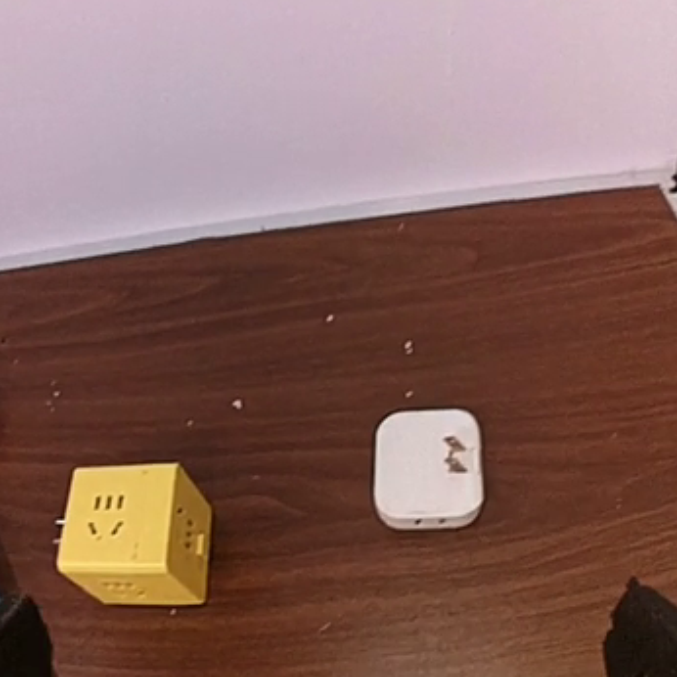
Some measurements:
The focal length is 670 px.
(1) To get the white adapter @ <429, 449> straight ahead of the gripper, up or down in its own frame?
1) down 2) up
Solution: 1
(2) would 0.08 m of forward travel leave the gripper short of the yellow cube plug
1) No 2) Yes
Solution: 2
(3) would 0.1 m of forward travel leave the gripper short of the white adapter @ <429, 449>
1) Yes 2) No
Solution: 1
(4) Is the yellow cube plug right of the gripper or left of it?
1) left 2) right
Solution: 1
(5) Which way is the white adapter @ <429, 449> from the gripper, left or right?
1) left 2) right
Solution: 2
